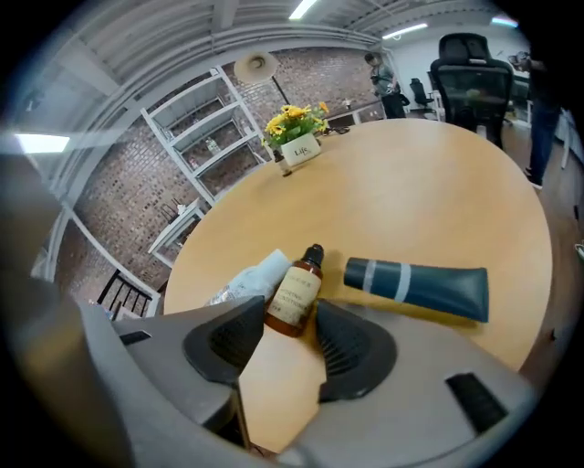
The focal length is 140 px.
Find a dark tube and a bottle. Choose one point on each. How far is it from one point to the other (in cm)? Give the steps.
Dark tube: at (398, 281), depth ≈ 6.9 cm
Bottle: at (288, 311), depth ≈ 11.0 cm
Gap across the image ≈ 7.9 cm
Depth gap = 11.0 - 6.9 = 4.1 cm
Straight-line distance = √(gap across the image² + depth gap²) = √(7.9² + 4.1²) = 8.9 cm
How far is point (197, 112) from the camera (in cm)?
142.8
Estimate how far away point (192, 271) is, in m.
0.270
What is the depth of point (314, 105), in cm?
213.3
